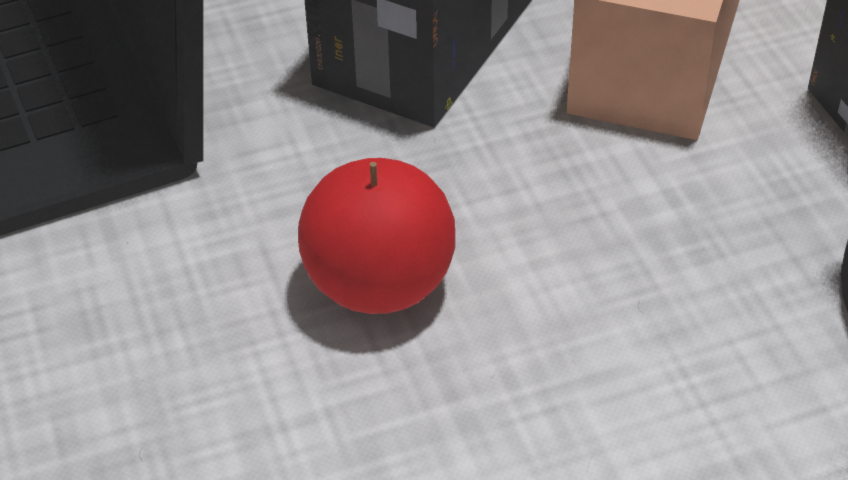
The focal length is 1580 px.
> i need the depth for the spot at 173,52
Depth: 62.3cm.
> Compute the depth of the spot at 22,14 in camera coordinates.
71.3cm, roughly.
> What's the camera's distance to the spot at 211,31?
Depth: 72.3cm.
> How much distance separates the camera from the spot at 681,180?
Around 65.3cm.
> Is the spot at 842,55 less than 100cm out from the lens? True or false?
true
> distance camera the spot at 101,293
Depth: 61.6cm.
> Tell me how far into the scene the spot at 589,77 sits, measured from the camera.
Maybe 66.3cm.
